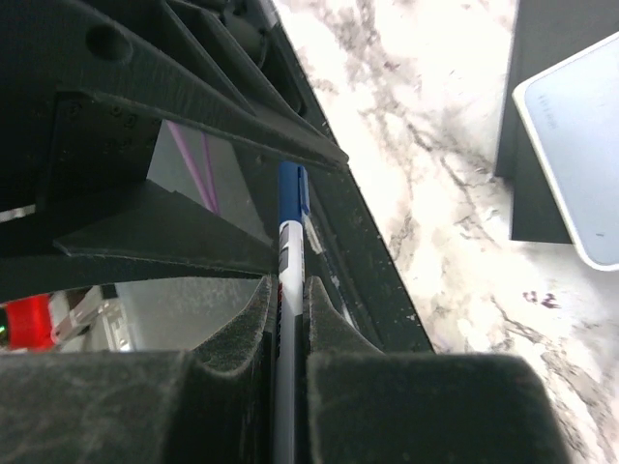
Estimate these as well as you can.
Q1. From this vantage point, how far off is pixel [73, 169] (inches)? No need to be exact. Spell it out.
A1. Five inches

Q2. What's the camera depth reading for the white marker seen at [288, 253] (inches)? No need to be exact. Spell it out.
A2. Six inches

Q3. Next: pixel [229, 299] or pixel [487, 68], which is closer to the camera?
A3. Pixel [487, 68]

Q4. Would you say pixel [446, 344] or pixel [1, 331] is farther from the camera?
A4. Pixel [1, 331]

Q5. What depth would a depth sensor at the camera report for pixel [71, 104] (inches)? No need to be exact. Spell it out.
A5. Four inches

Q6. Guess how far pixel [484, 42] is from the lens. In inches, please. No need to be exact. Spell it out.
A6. Eleven inches

